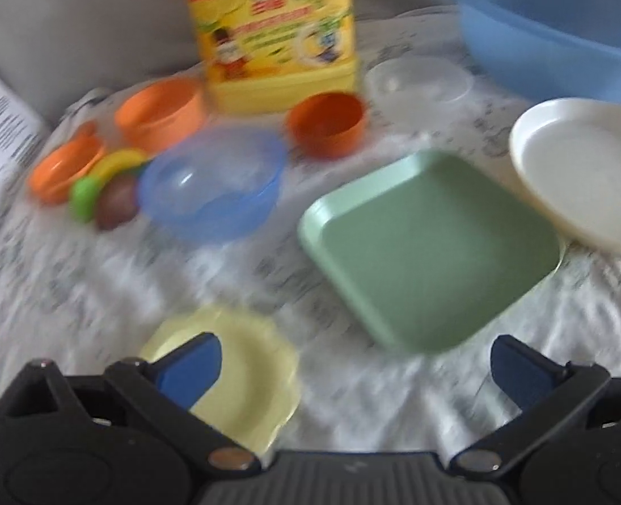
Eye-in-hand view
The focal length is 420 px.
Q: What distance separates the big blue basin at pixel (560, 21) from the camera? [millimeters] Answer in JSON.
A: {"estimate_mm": 422}
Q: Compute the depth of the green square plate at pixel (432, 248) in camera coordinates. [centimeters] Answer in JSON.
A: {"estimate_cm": 26.8}
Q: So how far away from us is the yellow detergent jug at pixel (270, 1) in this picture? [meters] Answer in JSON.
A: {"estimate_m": 0.317}
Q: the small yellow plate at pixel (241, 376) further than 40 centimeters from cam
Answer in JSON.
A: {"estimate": false}
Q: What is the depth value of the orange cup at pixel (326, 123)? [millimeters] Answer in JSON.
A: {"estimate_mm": 347}
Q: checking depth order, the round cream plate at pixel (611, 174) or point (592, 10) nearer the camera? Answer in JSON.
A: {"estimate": "round cream plate at pixel (611, 174)"}
